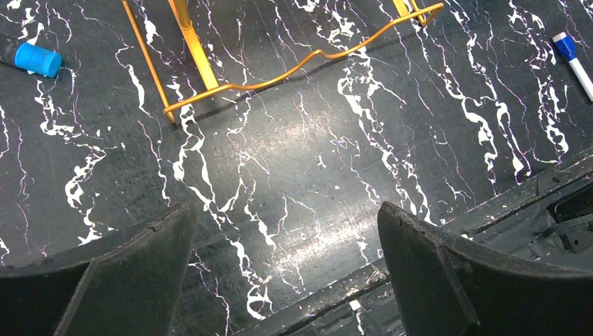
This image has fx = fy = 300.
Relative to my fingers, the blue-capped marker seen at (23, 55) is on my left.
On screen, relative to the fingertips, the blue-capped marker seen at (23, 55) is higher.
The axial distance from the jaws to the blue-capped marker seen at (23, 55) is 19.7 centimeters.
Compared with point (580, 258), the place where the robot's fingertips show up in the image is higher.
